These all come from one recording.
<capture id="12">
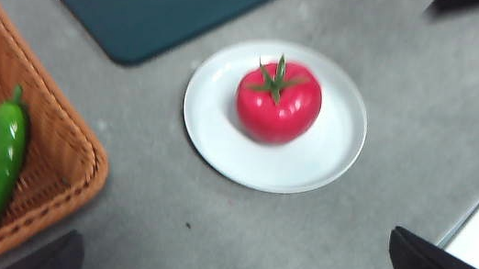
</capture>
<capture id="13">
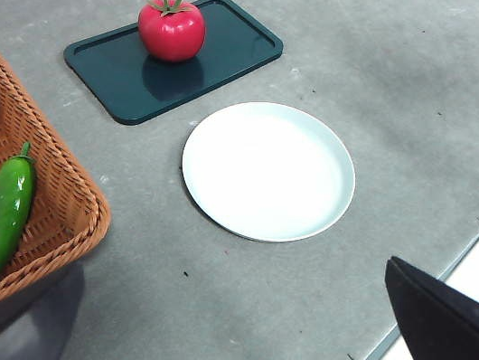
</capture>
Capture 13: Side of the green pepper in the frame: left.
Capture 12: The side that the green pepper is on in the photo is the left.
